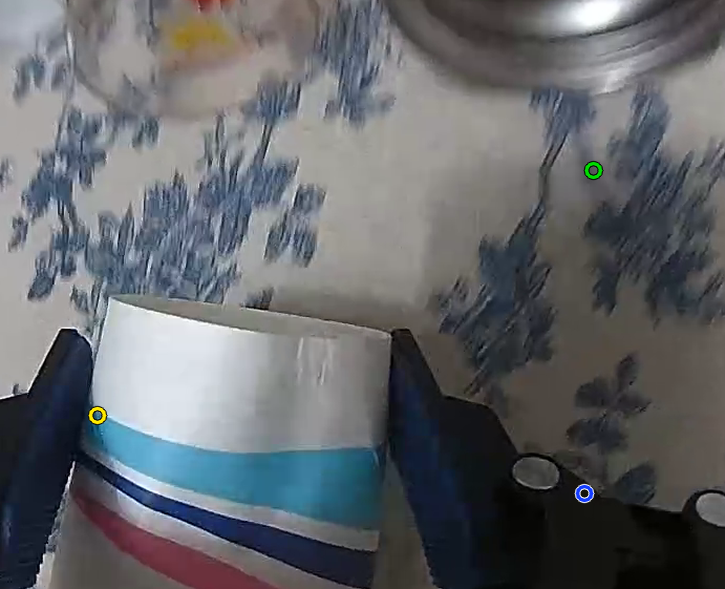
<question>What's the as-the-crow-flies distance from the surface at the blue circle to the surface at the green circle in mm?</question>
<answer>about 99 millimetres</answer>
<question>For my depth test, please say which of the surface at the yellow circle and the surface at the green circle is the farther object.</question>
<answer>the surface at the green circle</answer>
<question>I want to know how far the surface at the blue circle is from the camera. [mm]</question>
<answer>about 81 millimetres</answer>
